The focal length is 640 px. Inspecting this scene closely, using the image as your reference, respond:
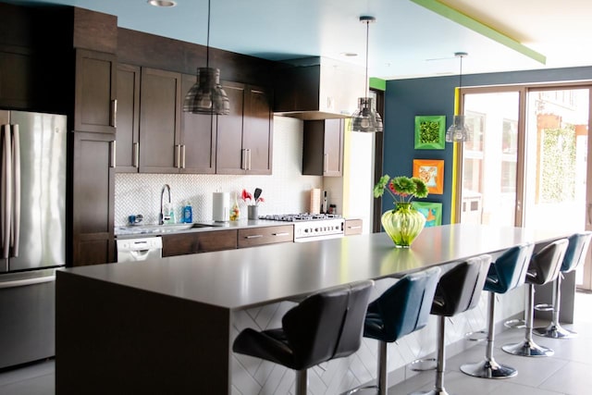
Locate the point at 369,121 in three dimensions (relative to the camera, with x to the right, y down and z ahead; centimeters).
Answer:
(56, -58, 488)

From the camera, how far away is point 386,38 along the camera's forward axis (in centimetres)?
557

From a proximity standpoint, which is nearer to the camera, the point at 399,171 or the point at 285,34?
the point at 285,34

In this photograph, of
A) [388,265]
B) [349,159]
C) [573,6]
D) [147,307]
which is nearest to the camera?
[147,307]

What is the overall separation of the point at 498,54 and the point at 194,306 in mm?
4872

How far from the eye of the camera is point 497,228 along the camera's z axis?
608 cm

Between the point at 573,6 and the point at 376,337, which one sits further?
the point at 573,6

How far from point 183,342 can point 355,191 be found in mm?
5821

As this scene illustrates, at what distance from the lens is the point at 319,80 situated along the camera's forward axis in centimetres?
652

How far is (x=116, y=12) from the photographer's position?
4.77 meters

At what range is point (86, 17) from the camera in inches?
183

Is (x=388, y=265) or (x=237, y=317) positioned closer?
(x=237, y=317)

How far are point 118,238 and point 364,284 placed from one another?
2.79 metres

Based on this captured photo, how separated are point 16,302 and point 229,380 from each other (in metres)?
2.55

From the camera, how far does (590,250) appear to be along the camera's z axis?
7449 mm

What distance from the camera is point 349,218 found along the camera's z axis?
741 centimetres

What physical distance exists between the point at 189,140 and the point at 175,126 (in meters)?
0.21

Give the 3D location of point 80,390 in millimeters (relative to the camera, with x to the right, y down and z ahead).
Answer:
(-1039, 934, 3088)

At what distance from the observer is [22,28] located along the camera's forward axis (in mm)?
4629

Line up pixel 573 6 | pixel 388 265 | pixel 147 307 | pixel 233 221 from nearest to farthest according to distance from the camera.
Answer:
1. pixel 147 307
2. pixel 388 265
3. pixel 573 6
4. pixel 233 221

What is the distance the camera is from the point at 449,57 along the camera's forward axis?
21.4 feet

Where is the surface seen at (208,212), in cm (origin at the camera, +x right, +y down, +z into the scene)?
(-90, 15, 657)

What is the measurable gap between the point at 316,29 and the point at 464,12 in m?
1.23
